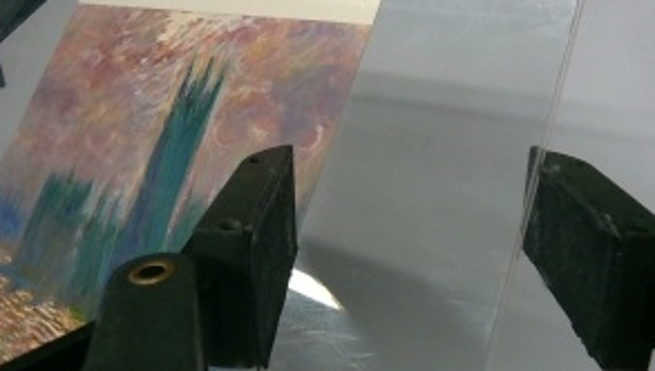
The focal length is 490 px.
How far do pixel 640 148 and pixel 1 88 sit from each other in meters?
0.28

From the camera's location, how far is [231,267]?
0.246 ft

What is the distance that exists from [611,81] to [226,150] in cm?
17.6

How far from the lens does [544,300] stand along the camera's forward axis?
181mm

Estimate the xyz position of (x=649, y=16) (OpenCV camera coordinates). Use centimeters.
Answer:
(15.9, -8.3, 22.1)

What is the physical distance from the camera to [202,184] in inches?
6.90

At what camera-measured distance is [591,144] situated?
0.20 metres

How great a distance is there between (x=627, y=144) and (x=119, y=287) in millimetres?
204

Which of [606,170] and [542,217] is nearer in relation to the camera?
[542,217]

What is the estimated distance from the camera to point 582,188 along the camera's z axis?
0.08 m

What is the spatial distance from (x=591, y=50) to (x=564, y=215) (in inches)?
7.20

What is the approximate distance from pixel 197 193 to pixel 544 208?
4.76 inches

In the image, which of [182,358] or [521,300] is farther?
[521,300]

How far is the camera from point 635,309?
0.07 meters

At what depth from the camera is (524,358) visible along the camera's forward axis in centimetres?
17.4

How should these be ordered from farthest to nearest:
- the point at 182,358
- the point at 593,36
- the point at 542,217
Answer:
1. the point at 593,36
2. the point at 542,217
3. the point at 182,358

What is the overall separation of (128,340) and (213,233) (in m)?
0.02

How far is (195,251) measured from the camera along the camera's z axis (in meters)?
0.08

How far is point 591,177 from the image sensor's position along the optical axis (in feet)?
0.28

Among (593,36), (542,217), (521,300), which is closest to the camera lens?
(542,217)

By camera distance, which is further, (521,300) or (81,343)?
(521,300)

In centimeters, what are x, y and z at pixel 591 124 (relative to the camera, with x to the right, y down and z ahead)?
(11.9, -2.8, 20.8)

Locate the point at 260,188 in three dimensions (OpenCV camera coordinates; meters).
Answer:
(-0.012, 0.000, 0.089)
